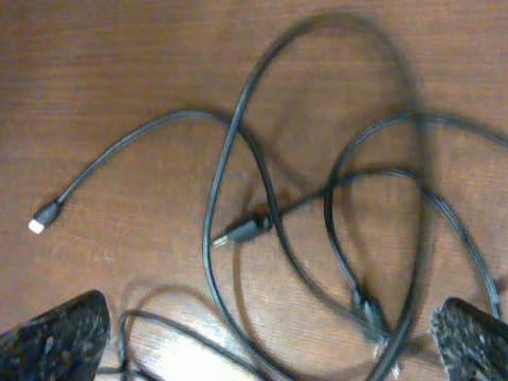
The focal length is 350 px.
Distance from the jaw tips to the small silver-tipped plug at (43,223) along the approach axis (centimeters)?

11.3 cm

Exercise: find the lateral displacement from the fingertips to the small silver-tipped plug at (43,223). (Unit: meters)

0.150 m left

